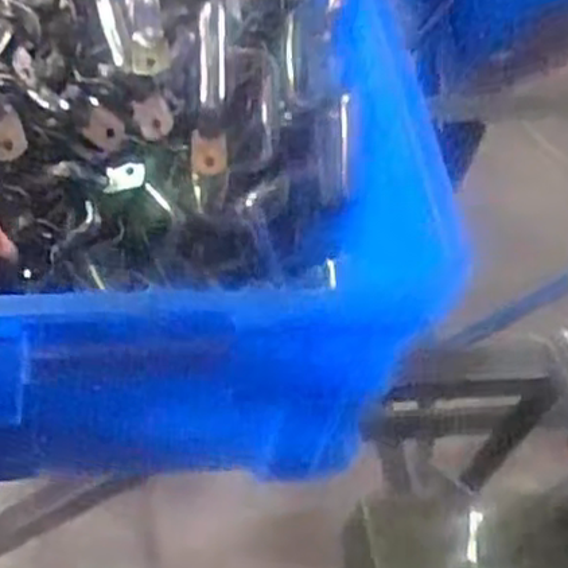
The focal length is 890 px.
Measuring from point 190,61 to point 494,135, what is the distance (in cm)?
123.3

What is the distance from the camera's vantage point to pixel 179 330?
0.43 m

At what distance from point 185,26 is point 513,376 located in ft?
1.14

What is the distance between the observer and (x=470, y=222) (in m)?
1.89

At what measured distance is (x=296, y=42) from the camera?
62.1 cm

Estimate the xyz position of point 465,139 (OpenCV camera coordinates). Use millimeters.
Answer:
(163, -131, 883)

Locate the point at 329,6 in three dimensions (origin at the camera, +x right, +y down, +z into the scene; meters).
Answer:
(0.027, -0.186, 0.640)

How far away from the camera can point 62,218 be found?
0.57 meters

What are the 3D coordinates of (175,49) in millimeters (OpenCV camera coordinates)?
(-71, -148, 582)

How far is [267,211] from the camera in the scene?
603 mm

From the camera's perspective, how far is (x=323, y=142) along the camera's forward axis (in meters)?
0.63

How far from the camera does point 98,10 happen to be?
1.893 feet

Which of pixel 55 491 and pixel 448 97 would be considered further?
pixel 448 97

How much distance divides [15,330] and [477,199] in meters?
1.54

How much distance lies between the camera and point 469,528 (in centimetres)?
39.1

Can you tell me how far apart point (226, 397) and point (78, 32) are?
0.895ft

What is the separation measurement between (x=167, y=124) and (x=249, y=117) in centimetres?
5.4

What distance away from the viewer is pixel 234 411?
530 mm

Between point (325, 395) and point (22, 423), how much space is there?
7.25 inches
